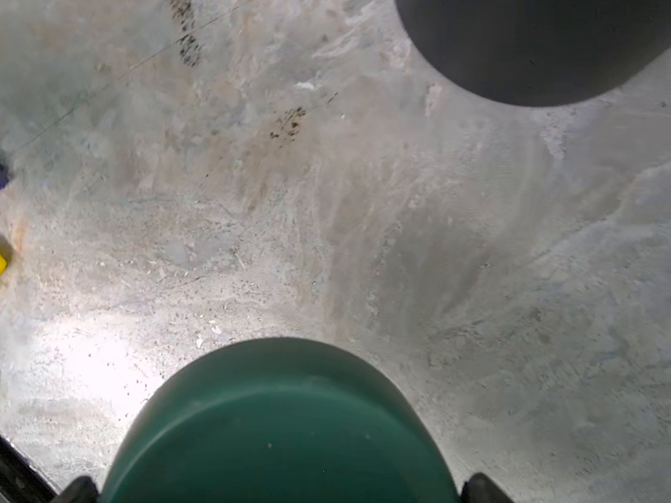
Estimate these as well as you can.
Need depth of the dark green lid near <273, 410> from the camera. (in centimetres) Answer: 7.0 cm.
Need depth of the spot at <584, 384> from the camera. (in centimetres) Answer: 25.7 cm.
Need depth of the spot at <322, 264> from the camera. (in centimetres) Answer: 25.8 cm.
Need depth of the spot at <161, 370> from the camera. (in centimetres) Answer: 24.0 cm.
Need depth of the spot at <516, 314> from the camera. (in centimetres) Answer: 26.0 cm.
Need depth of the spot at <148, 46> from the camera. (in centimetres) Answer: 27.6 cm.
